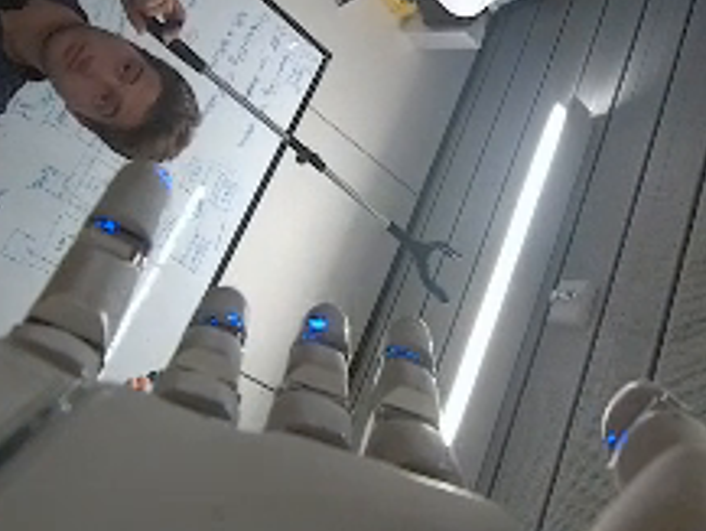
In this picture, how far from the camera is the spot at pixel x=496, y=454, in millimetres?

1896

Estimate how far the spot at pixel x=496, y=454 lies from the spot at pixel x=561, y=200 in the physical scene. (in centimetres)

72.3

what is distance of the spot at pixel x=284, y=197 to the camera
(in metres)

2.480

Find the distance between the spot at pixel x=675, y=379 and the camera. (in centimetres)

154.8

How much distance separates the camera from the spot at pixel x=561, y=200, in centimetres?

210.1

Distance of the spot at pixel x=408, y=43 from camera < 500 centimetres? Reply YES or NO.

YES

